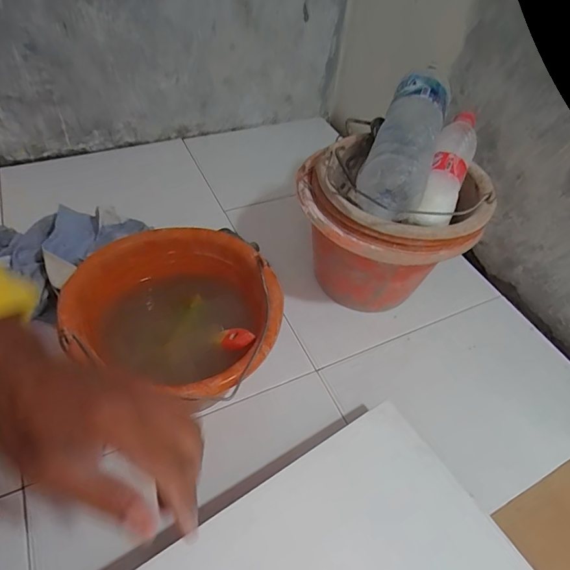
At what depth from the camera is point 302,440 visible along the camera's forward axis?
56.6 cm

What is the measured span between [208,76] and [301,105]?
0.274 m

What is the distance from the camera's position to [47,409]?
9.08 inches

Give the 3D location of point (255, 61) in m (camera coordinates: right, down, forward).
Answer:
(-0.071, -0.533, 0.980)

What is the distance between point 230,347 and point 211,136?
747 mm

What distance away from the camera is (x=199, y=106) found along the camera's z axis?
3.242ft

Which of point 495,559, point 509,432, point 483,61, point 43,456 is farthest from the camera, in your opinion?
point 483,61

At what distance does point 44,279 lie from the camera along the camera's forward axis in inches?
25.86

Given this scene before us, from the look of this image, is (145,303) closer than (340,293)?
Yes

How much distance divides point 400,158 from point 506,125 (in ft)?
1.146

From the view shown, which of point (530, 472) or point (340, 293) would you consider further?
point (340, 293)

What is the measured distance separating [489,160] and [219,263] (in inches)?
21.43

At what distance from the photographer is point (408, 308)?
722 mm

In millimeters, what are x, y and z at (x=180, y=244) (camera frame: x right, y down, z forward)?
(-146, -57, 575)

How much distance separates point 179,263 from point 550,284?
0.632 meters

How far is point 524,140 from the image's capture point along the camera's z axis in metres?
0.691

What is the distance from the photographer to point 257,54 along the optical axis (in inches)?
38.01

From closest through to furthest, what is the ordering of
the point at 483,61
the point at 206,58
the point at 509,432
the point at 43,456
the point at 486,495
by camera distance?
1. the point at 43,456
2. the point at 486,495
3. the point at 509,432
4. the point at 483,61
5. the point at 206,58

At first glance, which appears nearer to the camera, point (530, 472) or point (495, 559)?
point (495, 559)

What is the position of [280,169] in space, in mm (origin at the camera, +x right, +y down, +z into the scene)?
(-13, -345, 1227)

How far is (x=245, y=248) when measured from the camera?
58.3 centimetres

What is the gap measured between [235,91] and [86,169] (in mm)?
405

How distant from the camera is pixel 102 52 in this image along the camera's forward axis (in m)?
0.800
